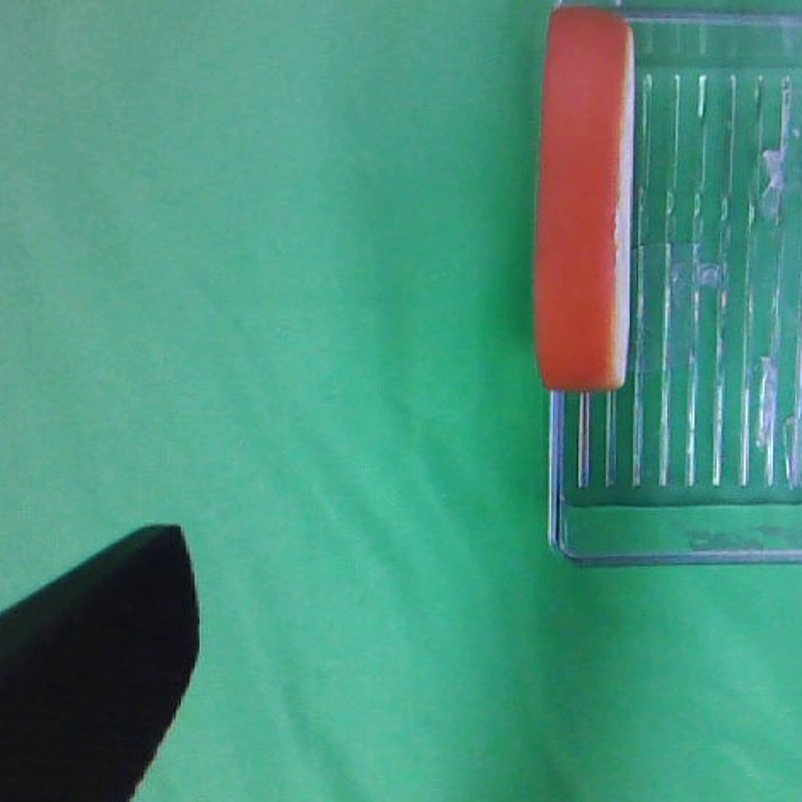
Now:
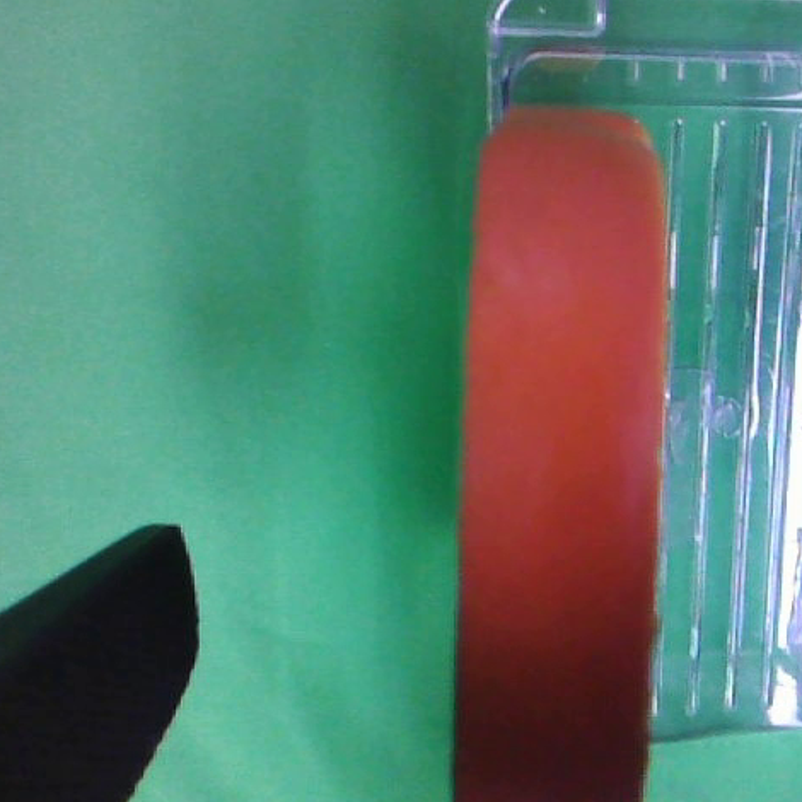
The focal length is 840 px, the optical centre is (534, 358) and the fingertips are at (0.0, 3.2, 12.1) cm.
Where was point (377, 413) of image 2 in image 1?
[482, 265]
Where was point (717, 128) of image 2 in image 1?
[702, 80]
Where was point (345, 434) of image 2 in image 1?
[461, 276]
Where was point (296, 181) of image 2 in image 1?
[437, 108]
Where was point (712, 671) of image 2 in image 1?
[704, 459]
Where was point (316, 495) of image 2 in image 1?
[442, 317]
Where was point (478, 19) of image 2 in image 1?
[548, 4]
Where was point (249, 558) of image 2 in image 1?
[399, 358]
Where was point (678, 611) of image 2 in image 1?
[679, 413]
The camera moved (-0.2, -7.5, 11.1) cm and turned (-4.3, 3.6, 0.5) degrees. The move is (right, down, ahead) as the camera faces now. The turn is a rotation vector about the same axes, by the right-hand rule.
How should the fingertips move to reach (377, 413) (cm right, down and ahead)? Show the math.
In image 1: (482, 265)
Lens distortion: small
With the camera's turn undone = (482, 265) rotated by (4.3, -3.6, -0.5) degrees = (427, 200)
Parallax in y = 200 - 413 = -213 px
Pixels from centre = 200 - 358 = -158 px
Depth = (focal length * move down - pixels from centre * move ahead) / parallax = (840 * (-7.5) - (-158) * 11.1) / (-213) = (-6300 - (-1753.8)) / (-213) = -4546.2 / (-213) = 21.3 cm
Right of the camera = (x - centre x) * depth / focal length = (377 - 534) * 21.3 / 840 = -4.0 cm
Down from the camera = (y - centre y) * depth / focal length = (413 - 358) * 21.3 / 840 = 1.4 cm
From the fingertips = (right, down, depth) - fingertips = (-4.0, 1.4, 21.3) - (0.0, 3.2, 12.1) = (-4.0, -1.8, 9.2) cm
Would closing now pinch that exact spot? no
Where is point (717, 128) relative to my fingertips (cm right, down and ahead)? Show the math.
In image 1: (702, 80)
Lens distortion: small
With the camera's turn undone = (702, 80) rotated by (4.3, -3.6, -0.5) degrees = (649, 10)
Parallax in y = 10 - 128 = -118 px
Pixels from centre = 10 - 358 = -348 px
Depth = (focal length * move down - pixels from centre * move ahead) / parallax = (840 * (-7.5) - (-348) * 11.1) / (-118) = (-6300 - (-3862.8)) / (-118) = -2437.2 / (-118) = 20.7 cm
Right of the camera = (x - centre x) * depth / focal length = (717 - 534) * 20.7 / 840 = 4.5 cm
Down from the camera = (y - centre y) * depth / focal length = (128 - 358) * 20.7 / 840 = -5.7 cm
From the fingertips = (right, down, depth) - fingertips = (4.5, -5.7, 20.7) - (0.0, 3.2, 12.1) = (4.5, -8.9, 8.6) cm
Would closing now pinch that exact spot? no
